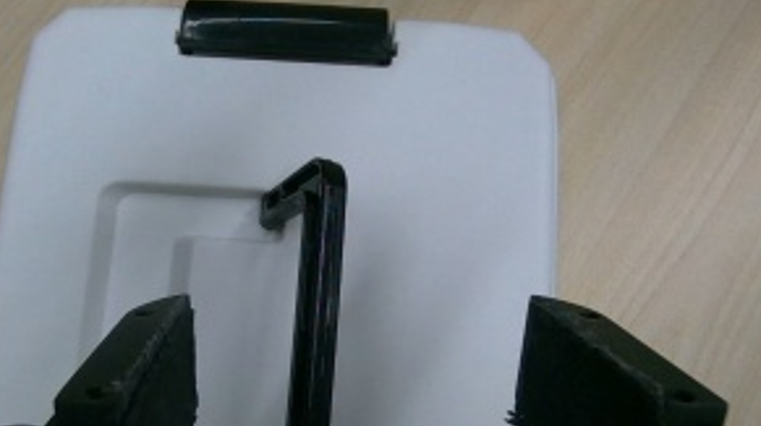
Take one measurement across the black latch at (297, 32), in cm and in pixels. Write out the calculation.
Physical size: about 6.9 cm
Opposite edges: (179, 26), (393, 38)
Apparent size = sqrt((393 - 179)^2 + (38 - 26)^2) = 214 px
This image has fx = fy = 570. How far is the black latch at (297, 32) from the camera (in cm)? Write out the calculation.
Depth = focal length * physical size / apparent size = 570 * 6.9 / 214 = 18.4 cm
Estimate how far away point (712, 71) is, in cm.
20.4
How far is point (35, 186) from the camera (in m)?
0.180
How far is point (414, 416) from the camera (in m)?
0.169
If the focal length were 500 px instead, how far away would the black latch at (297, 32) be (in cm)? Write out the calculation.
Depth = focal length * physical size / apparent size = 500 * 6.9 / 214 = 16.1 cm
